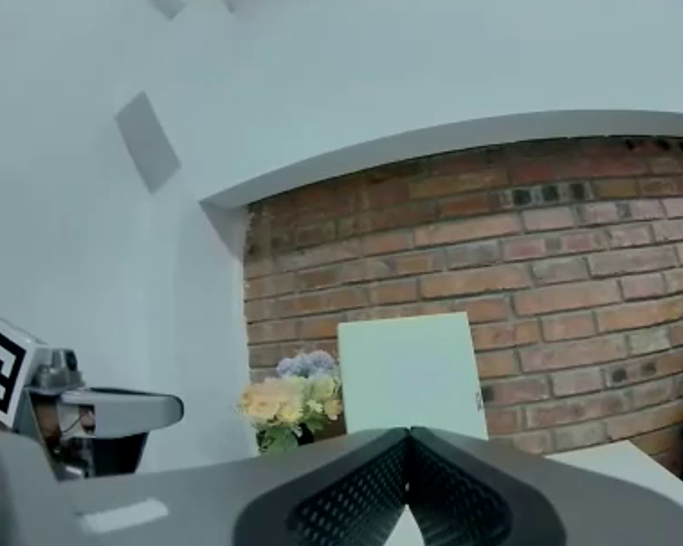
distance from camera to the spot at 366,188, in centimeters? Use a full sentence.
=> From the lens, the spot at 366,188 is about 65.4 centimetres away.
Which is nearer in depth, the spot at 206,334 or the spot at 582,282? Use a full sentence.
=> Of the spot at 206,334 and the spot at 582,282, the shallower in depth is the spot at 582,282.
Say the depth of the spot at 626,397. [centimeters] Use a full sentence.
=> The spot at 626,397 is at a depth of 31.9 centimetres.
